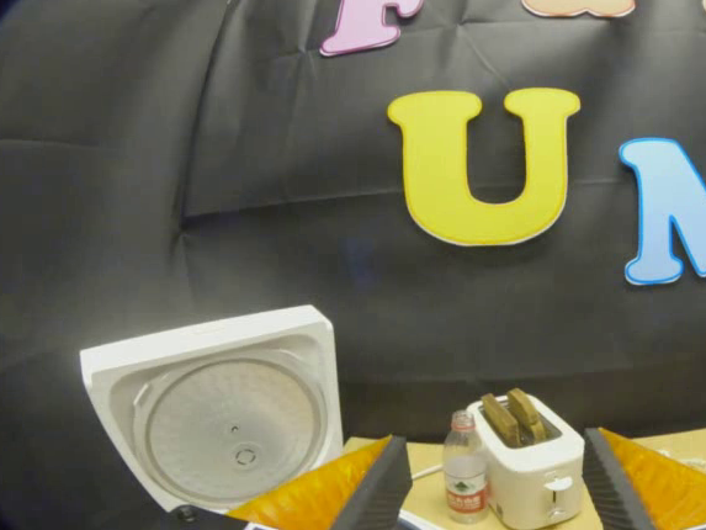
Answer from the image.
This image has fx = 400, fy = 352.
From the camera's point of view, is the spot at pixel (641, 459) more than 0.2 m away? no
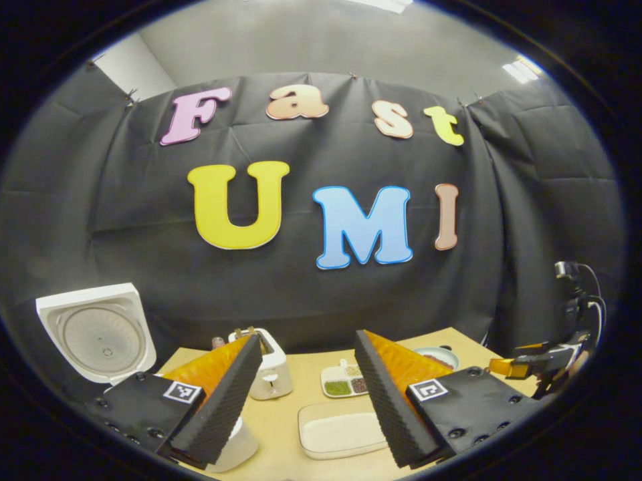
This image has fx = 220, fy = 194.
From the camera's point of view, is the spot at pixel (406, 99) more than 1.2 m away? no
